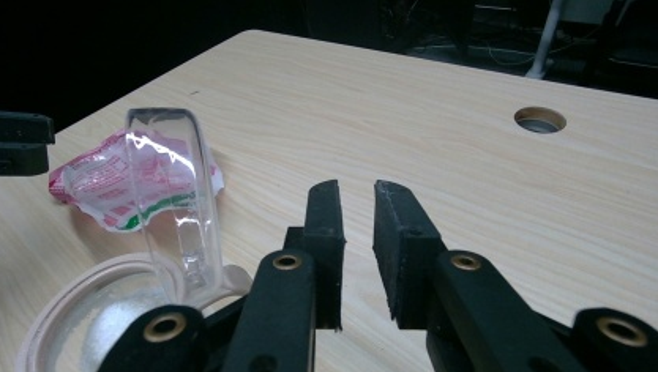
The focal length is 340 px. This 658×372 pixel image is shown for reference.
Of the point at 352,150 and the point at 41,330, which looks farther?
the point at 352,150

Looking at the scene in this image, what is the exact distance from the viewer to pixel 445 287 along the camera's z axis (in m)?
0.067

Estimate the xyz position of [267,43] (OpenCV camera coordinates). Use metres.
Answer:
(-0.111, -0.256, 0.614)

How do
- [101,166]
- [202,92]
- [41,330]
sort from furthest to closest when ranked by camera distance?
[202,92] → [101,166] → [41,330]

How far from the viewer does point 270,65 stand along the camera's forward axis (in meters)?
0.546

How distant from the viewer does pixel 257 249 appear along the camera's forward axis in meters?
0.292

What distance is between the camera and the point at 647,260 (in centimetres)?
24.2

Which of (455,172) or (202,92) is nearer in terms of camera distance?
(455,172)

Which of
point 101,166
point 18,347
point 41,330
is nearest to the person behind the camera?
point 41,330

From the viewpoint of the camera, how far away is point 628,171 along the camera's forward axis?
0.301 metres

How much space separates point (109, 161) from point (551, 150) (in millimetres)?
439

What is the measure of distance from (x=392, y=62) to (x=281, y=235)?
0.330 meters

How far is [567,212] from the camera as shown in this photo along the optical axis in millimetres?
280

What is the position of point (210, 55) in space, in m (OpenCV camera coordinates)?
(-0.210, -0.231, 0.605)

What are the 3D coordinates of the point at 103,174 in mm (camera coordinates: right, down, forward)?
(-222, -12, 334)

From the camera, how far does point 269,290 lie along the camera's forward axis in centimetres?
6.2

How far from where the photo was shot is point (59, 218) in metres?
0.355

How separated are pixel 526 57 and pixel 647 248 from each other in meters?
1.733

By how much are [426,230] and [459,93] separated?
39.1 centimetres

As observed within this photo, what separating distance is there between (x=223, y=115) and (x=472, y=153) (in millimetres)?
312

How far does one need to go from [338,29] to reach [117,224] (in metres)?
1.570

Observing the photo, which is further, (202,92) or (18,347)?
(202,92)

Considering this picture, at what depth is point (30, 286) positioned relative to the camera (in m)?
0.296
